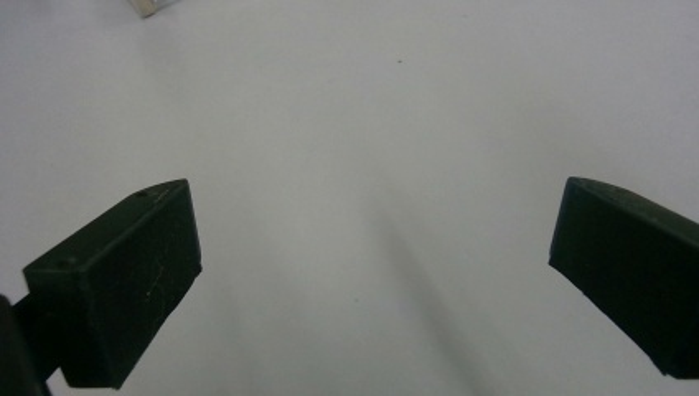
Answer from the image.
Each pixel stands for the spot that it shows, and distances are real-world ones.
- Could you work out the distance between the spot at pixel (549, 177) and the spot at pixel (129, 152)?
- It's about 24.8 cm.
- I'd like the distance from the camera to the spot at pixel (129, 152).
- I'd say 22.2 cm.
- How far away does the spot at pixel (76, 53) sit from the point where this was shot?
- Somewhere near 25.9 cm.
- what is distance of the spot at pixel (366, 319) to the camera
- Depth: 17.3 cm.
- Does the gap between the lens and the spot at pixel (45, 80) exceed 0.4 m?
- no
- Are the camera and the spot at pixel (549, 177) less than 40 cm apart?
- yes
